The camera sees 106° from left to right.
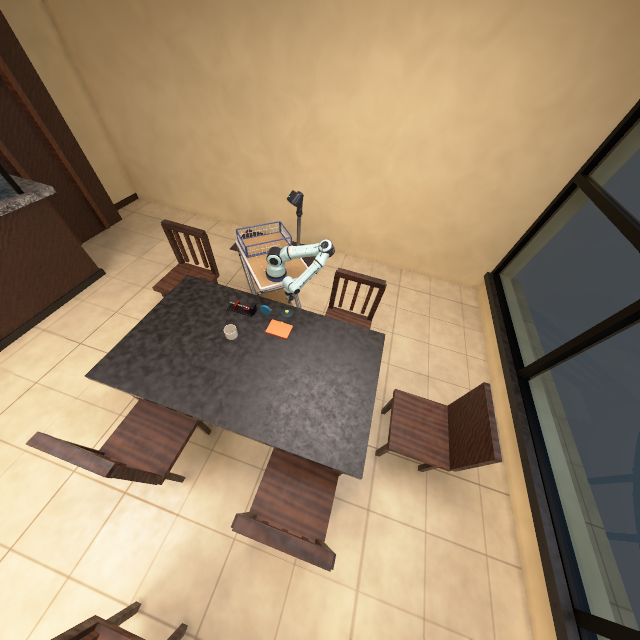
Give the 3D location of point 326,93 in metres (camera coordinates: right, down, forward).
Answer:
(0.067, -2.347, 2.480)

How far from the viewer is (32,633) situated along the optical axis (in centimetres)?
137.4

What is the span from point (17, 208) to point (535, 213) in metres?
5.186

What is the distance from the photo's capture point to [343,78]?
7.744 ft

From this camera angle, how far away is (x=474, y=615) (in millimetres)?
1587

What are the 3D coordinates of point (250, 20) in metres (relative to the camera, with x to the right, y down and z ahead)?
(-0.655, -2.820, 2.254)

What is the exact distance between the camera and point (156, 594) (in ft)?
4.946

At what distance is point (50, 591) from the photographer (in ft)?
4.833

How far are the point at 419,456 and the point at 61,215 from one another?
487.0 centimetres

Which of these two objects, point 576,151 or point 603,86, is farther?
point 576,151

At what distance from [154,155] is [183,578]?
15.935 feet

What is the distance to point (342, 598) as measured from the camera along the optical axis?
157.5 centimetres

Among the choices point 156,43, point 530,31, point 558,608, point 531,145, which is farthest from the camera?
point 156,43

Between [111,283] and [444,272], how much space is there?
453.5 centimetres

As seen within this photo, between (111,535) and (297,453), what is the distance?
59.22 inches

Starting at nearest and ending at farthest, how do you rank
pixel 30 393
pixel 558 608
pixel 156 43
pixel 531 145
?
1. pixel 558 608
2. pixel 30 393
3. pixel 531 145
4. pixel 156 43

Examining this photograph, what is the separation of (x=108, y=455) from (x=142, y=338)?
77.3 centimetres

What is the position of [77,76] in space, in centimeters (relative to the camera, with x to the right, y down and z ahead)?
(-308.8, -310.0, 304.8)

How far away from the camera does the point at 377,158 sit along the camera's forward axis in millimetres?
2771

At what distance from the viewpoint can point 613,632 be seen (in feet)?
3.898

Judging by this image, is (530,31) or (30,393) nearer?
(530,31)

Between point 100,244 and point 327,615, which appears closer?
point 327,615

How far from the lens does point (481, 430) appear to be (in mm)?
1499
